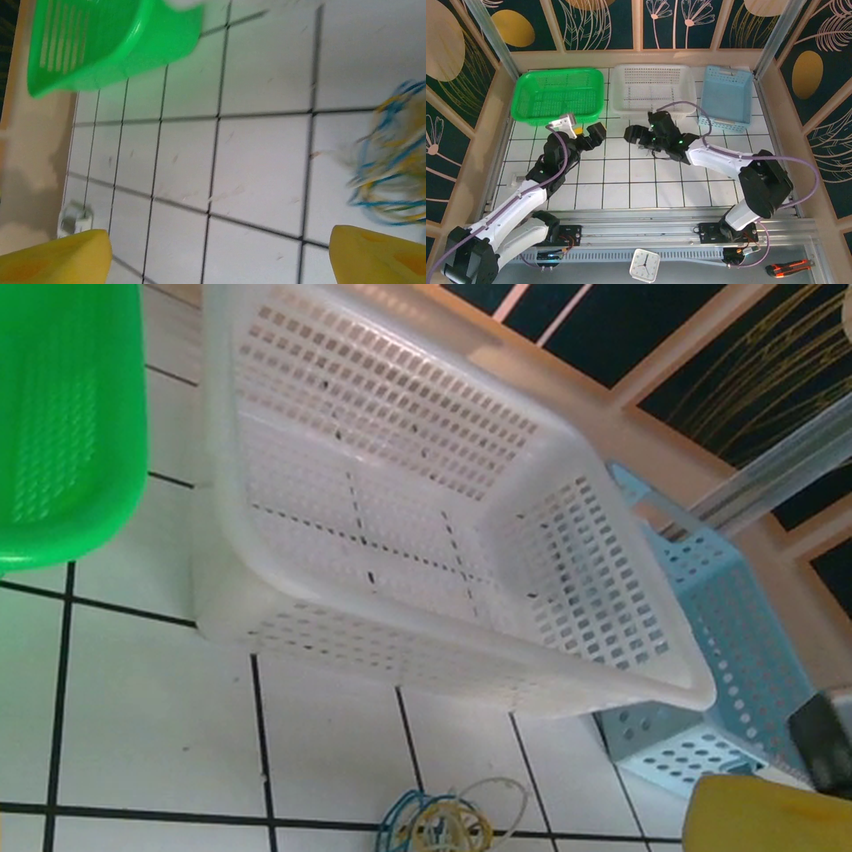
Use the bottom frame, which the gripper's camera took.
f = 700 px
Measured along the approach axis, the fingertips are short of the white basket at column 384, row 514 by 41.5 cm.
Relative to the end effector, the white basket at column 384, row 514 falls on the right.
